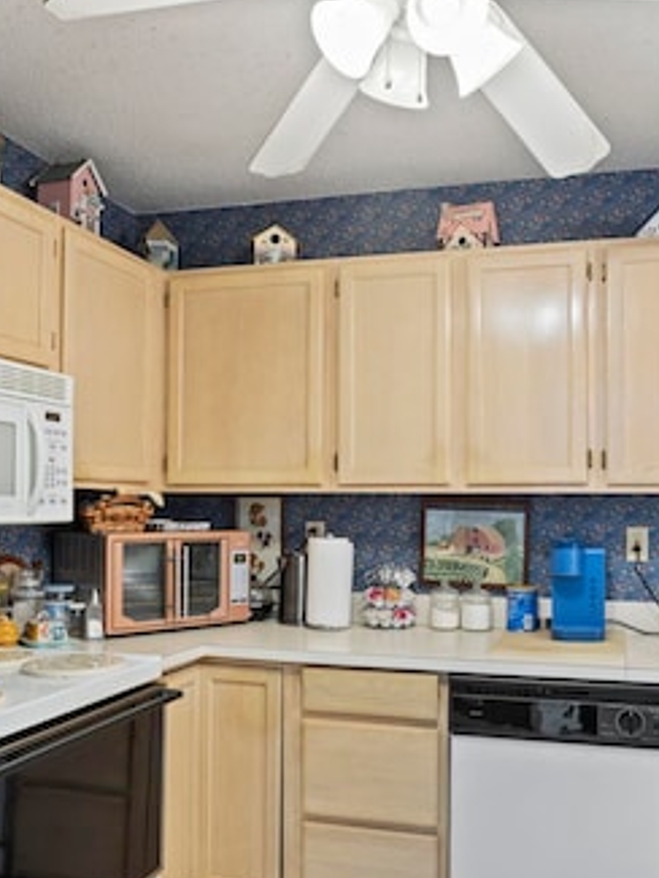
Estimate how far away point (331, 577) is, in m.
2.869
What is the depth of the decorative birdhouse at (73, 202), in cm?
266.2
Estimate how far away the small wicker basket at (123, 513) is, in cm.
275.8
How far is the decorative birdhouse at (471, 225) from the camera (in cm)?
285.0
